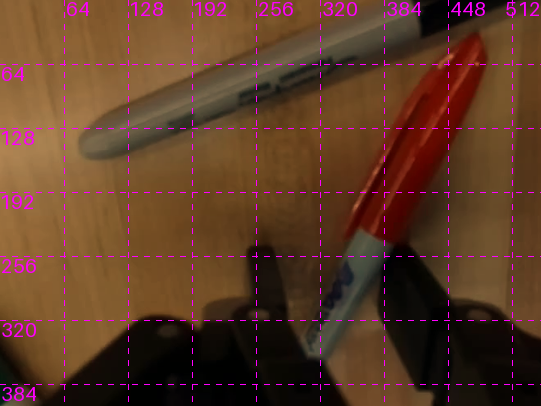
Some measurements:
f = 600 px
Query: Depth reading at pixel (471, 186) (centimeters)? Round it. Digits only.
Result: 16
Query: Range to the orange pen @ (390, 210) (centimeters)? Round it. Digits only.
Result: 15
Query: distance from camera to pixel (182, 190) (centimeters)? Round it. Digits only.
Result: 16
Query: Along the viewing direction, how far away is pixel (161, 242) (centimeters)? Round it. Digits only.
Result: 16
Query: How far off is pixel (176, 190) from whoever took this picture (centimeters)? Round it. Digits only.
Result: 16
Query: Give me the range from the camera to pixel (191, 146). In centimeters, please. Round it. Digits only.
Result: 16
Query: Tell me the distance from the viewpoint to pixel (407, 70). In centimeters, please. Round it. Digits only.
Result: 15
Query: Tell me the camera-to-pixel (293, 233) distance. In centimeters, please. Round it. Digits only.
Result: 16
